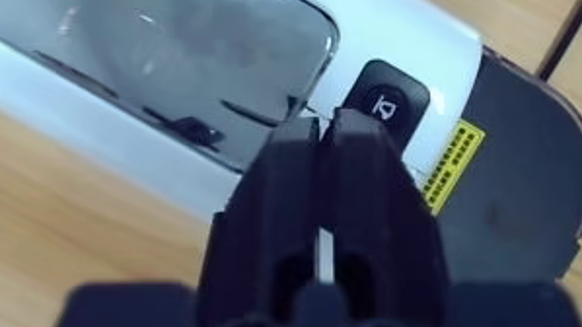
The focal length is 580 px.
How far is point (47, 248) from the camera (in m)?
0.376
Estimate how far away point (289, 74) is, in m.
0.153
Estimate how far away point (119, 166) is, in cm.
17.3
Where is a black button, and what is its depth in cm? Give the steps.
Position in the image: (386, 92)
Opposite edges: (357, 82), (420, 121)
Size in the image = sqrt((420 - 357)**2 + (121 - 82)**2) = 74 px
Physical size ~ 2.0 cm
Distance = focal length * physical size / size in the image = 580 * 2.0 / 74 = 15.7 cm
